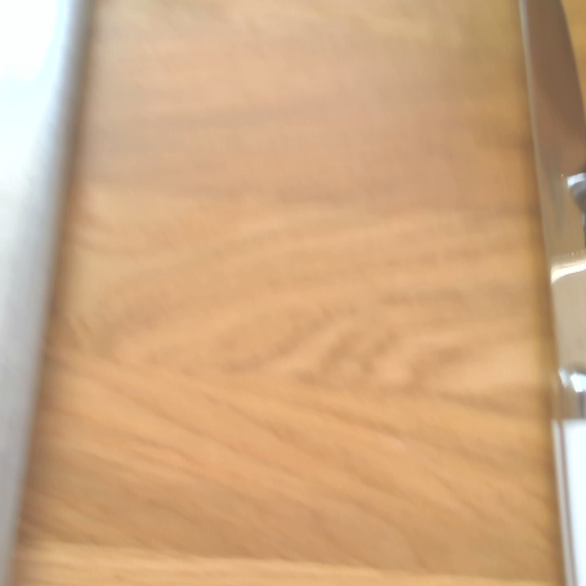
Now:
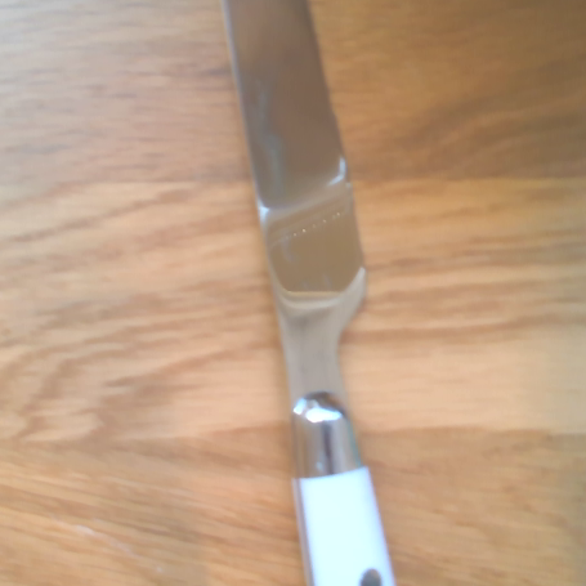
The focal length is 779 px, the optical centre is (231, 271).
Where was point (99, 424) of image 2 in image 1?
[413, 375]
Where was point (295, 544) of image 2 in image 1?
[544, 471]
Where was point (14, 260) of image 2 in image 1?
[361, 259]
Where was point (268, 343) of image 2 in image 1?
[535, 331]
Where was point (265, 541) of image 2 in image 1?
[523, 467]
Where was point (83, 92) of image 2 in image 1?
[415, 147]
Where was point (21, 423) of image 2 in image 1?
[359, 369]
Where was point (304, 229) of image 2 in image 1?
[567, 255]
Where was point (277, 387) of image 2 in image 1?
[539, 363]
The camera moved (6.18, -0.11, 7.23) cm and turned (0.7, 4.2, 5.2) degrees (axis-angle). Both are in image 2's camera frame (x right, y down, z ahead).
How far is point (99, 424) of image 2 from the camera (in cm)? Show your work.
Match in image 1: (413, 375)
Lens distortion: small
Corrected for the turn = (413, 375) rotated by (-0.7, -4.2, -5.2) degrees = (363, 369)
Disparity in x = 363 − 99 = 264 px
Pixels from centre = 363 − 231 = 132 px
Depth = (focal length × move right − pixels from centre × move ahead) ÷ disparity = (779 × 6.18 − 132 × 7.23) ÷ 264 = (4814.22 − 954.36) ÷ 264 = 3859.86 ÷ 264 = 14.6 cm
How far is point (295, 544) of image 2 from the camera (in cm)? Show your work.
Match in image 1: (544, 471)
Lens distortion: small
Corrected for the turn = (544, 471) rotated by (-0.7, -4.2, -5.2) degrees = (497, 450)
Disparity in x = 497 − 295 = 202 px
Pixels from centre = 497 − 231 = 266 px
Depth = (focal length × move right − pixels from centre × move ahead) ÷ disparity = (779 × 6.18 − 266 × 7.23) ÷ 202 = (4814.22 − 1923.18) ÷ 202 = 2891.04 ÷ 202 = 14.3 cm
